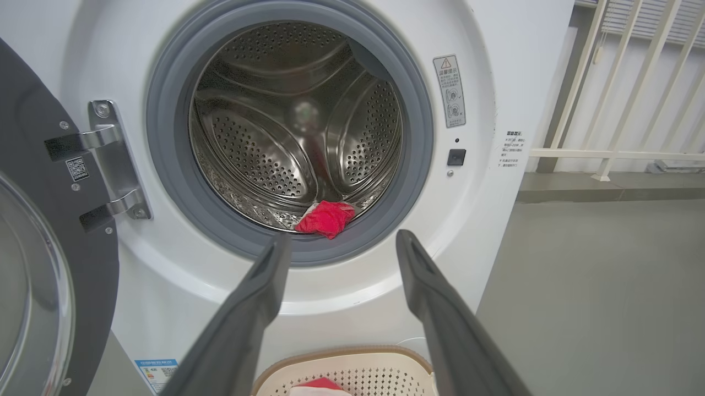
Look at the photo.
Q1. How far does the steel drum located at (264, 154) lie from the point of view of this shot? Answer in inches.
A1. Around 26.0 inches.

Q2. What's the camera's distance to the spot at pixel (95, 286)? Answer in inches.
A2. Close to 10.2 inches.

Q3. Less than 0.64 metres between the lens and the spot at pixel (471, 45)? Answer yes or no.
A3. yes

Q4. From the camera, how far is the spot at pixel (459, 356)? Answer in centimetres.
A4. Close to 6.1 centimetres.

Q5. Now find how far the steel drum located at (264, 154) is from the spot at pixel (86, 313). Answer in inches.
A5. Approximately 18.8 inches.

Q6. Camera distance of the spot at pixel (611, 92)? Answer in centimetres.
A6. Depth: 130.2 centimetres.

